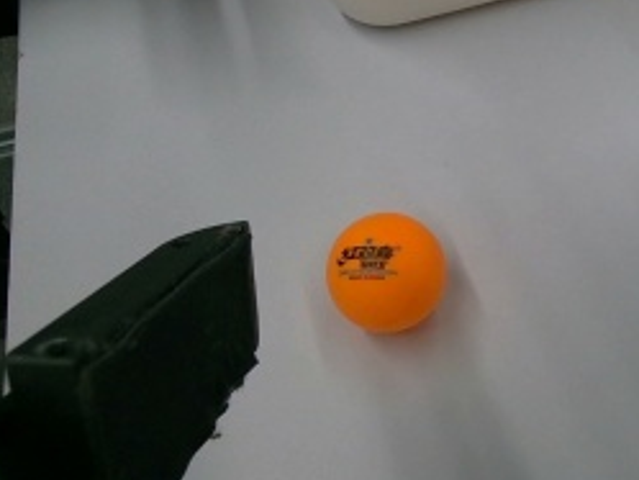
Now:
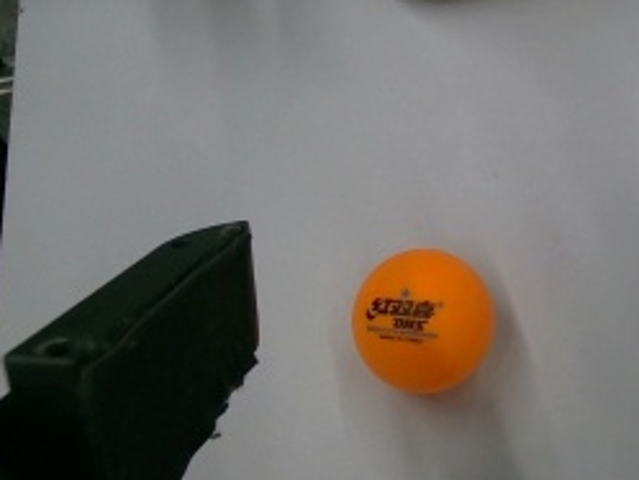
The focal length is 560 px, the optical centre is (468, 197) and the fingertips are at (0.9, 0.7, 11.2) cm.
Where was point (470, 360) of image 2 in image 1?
[428, 299]
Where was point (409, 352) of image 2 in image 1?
[374, 289]
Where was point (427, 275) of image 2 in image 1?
[388, 230]
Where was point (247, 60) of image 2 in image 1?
[227, 83]
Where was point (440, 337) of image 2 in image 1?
[399, 274]
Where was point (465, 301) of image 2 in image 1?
[421, 251]
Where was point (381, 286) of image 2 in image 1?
[349, 239]
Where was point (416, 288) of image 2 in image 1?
[378, 237]
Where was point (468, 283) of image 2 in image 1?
[423, 238]
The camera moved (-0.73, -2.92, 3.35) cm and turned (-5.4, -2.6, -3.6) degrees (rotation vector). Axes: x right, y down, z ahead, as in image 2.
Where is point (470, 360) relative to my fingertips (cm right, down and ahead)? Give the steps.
In image 1: (428, 299)
Lens distortion: small
Without the rotation = (428, 299) rotated by (5.4, 2.6, 3.6) degrees = (449, 243)
Shift in y = 243 − 360 = -117 px
Pixels from centre = 243 − 197 = 46 px
Depth = (focal length × move down − pixels from centre × move ahead) ÷ shift = (560 × (-2.92) − 46 × 3.35) ÷ (-117) = (-1635.2 − 154.1) ÷ (-117) = -1789.3 ÷ (-117) = 15.3 cm
Right of the camera = (x − centre x) × depth ÷ focal length = (470 − 468) × 15.3 ÷ 560 = 0.1 cm
Down from the camera = (y − centre y) × depth ÷ focal length = (360 − 197) × 15.3 ÷ 560 = 4.5 cm
From the fingertips = (right, down, depth) − fingertips = (0.1, 4.5, 15.3) − (0.9, 0.7, 11.2) = (-0.8, 3.8, 4.1) cm
Between the fingers? no
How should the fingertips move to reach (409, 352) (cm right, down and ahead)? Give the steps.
In image 1: (374, 289)
Lens distortion: small
Without the rotation = (374, 289) rotated by (5.4, 2.6, 3.6) degrees = (397, 230)
Shift in y = 230 − 352 = -122 px
Pixels from centre = 230 − 197 = 33 px
Depth = (focal length × move down − pixels from centre × move ahead) ÷ shift = (560 × (-2.92) − 33 × 3.35) ÷ (-122) = (-1635.2 − 110.55) ÷ (-122) = -1745.75 ÷ (-122) = 14.3 cm
Right of the camera = (x − centre x) × depth ÷ focal length = (409 − 468) × 14.3 ÷ 560 = -1.5 cm
Down from the camera = (y − centre y) × depth ÷ focal length = (352 − 197) × 14.3 ÷ 560 = 4.0 cm
From the fingertips = (right, down, depth) − fingertips = (-1.5, 4.0, 14.3) − (0.9, 0.7, 11.2) = (-2.4, 3.3, 3.1) cm
Between the fingers? no
